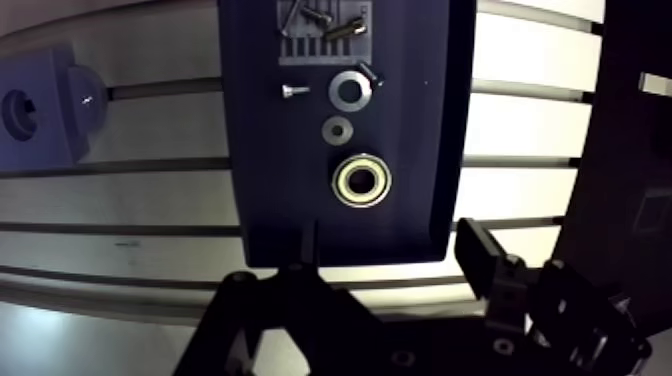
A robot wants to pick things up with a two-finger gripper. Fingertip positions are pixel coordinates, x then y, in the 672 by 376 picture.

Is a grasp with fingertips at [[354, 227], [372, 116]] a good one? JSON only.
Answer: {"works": true}

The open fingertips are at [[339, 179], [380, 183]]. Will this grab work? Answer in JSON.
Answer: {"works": false, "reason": "too_narrow"}

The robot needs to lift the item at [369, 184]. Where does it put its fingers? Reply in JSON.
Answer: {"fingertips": [[315, 189], [403, 161]]}

